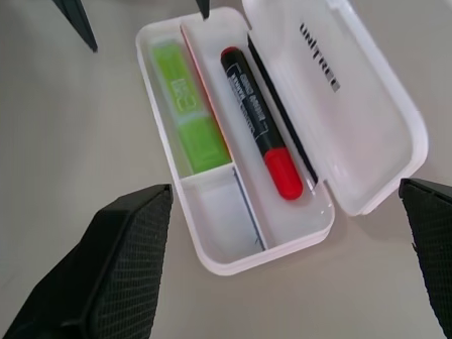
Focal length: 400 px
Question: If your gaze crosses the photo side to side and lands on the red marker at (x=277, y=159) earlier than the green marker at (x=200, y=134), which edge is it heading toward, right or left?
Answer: Left.

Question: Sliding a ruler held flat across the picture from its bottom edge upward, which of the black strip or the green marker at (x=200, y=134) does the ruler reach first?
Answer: The green marker.

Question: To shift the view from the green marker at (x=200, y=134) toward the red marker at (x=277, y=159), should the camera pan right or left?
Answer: Right.

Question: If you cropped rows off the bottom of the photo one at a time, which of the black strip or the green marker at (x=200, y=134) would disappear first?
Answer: The green marker.

